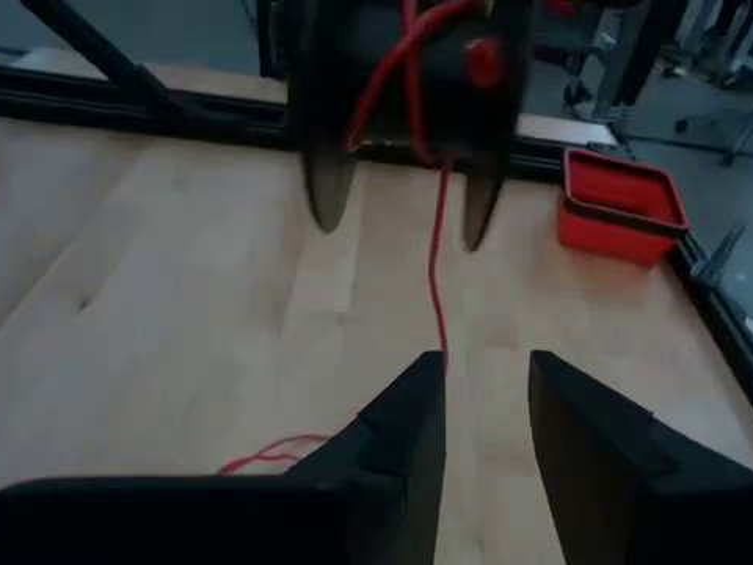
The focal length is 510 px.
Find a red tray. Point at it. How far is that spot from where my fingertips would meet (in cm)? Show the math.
Where the fingertips would meet: at (488, 371), depth ≈ 10.9 cm
Red tray: at (620, 220), depth ≈ 44.7 cm
Ahead = object depth - fingertip depth = 44.7 - 10.9 = 33.8 cm
Right of the fingertips ≈ 14.9 cm
Down from the fingertips ≈ -7.5 cm
Distance = √(ahead² + right² + down²) = √(33.8² + 14.9² + (-7.5)²) = 37.7 cm
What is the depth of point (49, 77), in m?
0.516
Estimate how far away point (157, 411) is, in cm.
29.3
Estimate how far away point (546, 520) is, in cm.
28.3
